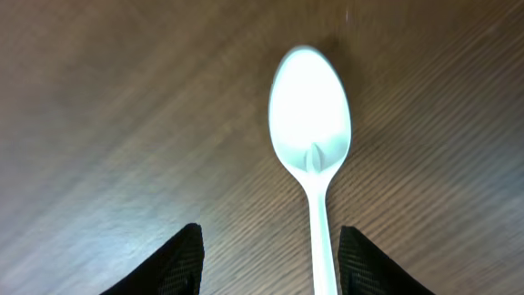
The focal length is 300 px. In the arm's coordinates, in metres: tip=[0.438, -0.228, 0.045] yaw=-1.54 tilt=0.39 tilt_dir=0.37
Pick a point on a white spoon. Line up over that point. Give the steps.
White spoon: pixel (310, 125)
Going straight down, the gripper lands at: (285, 190)
Error right in the picture ≈ 0.013 m
Error up in the picture ≈ 0.035 m
Picture right, in the arm's axes = (cos(yaw), sin(yaw)) = (cos(-1.54), sin(-1.54)) = (0.031, -1.000)
Picture up, in the arm's axes = (-sin(yaw), cos(yaw)) = (1.000, 0.031)
Move = error right × picture right + error up × picture up = 0.013 × (0.031, -1.000) + 0.035 × (1.000, 0.031) = (0.035, -0.012) m
Target = tip + move = (0.438, -0.228) + (0.035, -0.012) = (0.473, -0.240) m
Length of the move = √(0.035² + (-0.012)²) = 0.037 m
Already lined up (within 0.02 m)? 0.037 ≥ 0.02, so no
